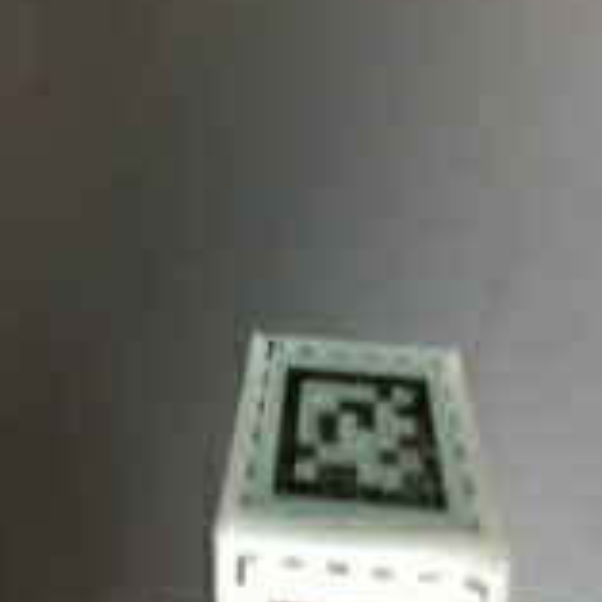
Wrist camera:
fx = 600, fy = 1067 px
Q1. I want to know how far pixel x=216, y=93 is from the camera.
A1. approx. 175 mm

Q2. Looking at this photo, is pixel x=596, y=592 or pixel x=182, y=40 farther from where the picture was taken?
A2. pixel x=596, y=592

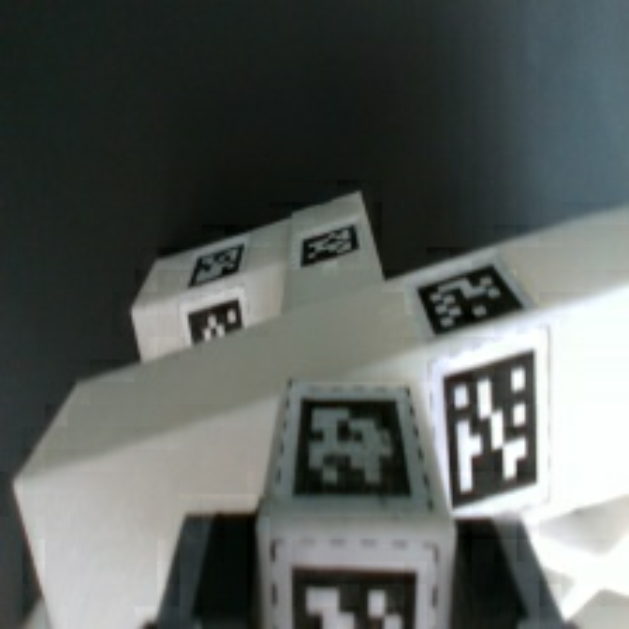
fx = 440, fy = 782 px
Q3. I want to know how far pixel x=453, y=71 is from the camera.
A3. approx. 183 mm

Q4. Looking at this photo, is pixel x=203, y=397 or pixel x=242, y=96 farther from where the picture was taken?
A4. pixel x=242, y=96

